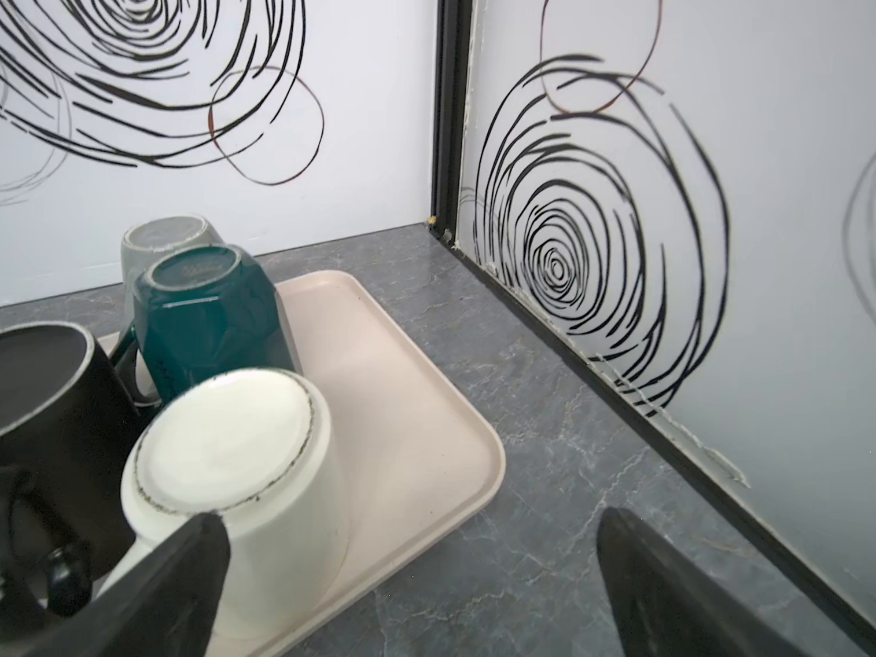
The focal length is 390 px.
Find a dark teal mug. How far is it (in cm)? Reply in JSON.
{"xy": [209, 325], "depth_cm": 19.2}
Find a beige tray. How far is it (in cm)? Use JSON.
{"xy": [420, 450], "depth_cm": 24.8}
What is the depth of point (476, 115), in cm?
47.2
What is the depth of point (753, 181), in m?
0.226
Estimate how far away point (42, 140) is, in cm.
37.1
